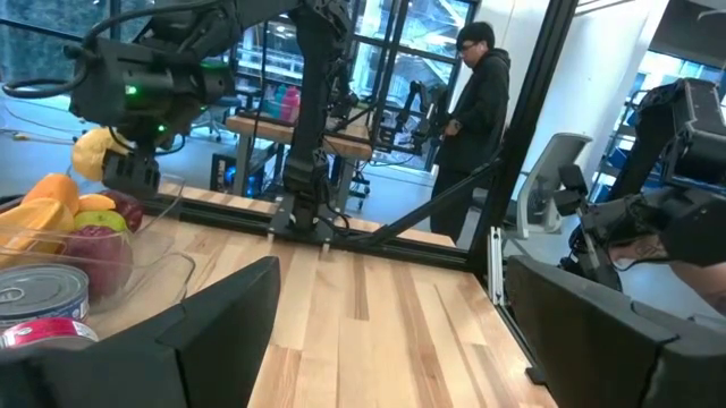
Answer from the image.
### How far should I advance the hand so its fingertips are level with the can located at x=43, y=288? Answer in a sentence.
In the pointing direction, the distance still to close between the jaws and the can located at x=43, y=288 is 19.6 centimeters.

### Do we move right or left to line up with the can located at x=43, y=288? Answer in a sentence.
For alignment with the can located at x=43, y=288, the direction of travel is left.

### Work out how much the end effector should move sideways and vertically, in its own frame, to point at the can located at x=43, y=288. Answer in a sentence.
Aligning the claw with the can located at x=43, y=288 in the gripper's frame takes 31.2 centimeters to the left and 13.2 centimeters down.

